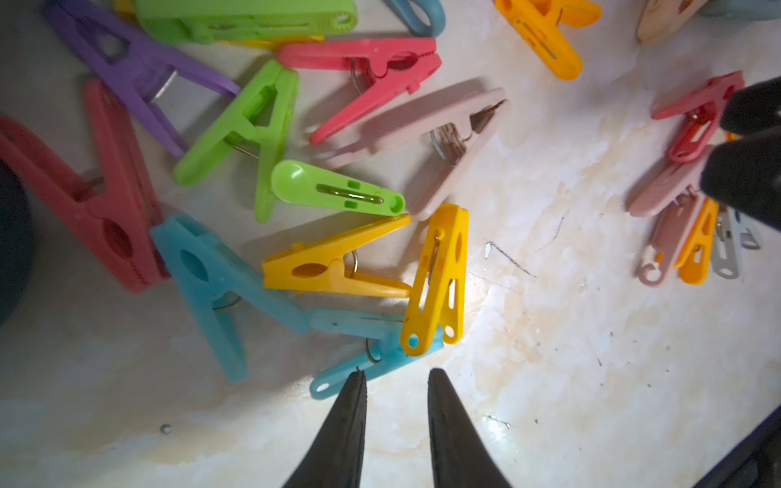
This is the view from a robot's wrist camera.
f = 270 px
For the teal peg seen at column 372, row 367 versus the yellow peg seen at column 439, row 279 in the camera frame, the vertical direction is down.
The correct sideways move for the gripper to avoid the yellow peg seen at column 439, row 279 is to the left.
